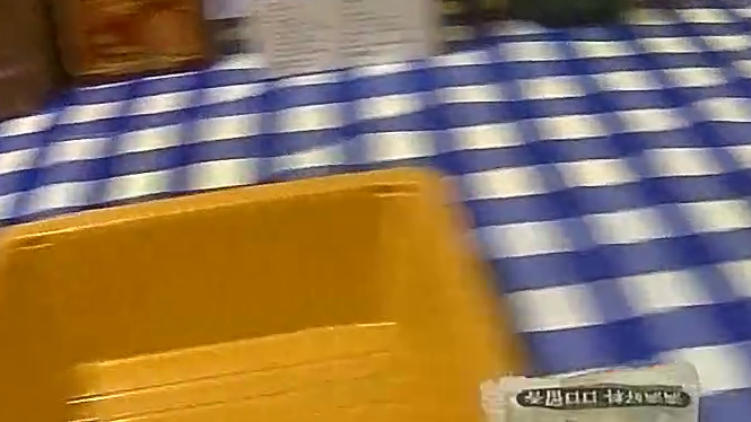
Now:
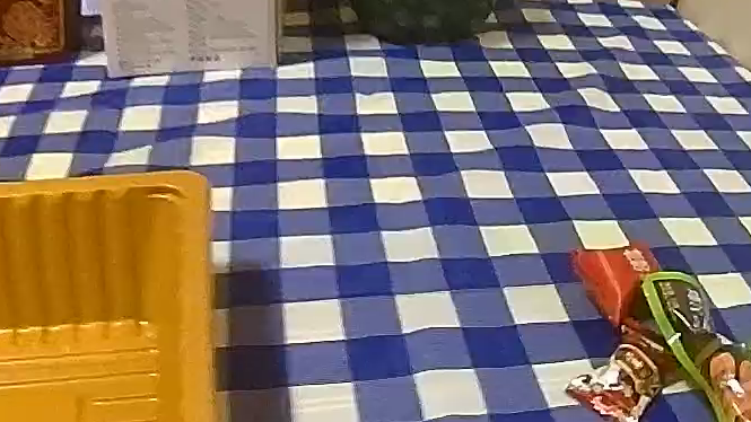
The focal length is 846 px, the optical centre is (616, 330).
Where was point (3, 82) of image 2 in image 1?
[144, 93]
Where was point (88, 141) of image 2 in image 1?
[264, 145]
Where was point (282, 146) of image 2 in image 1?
[473, 135]
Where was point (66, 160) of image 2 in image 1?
[245, 166]
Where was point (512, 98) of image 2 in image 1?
[680, 74]
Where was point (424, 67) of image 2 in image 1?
[586, 47]
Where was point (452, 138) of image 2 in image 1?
[636, 117]
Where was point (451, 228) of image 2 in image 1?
[662, 207]
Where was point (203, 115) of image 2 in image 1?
[380, 110]
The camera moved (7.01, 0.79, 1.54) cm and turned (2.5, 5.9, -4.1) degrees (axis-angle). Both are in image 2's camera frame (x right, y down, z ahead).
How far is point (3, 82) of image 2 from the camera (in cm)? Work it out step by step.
Match in image 1: (144, 93)
Lens distortion: too large to triangulate
Estimated depth ≈ 47.9 cm
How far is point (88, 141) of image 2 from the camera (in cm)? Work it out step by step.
Match in image 1: (264, 145)
Lens distortion: too large to triangulate
Estimated depth ≈ 44.7 cm
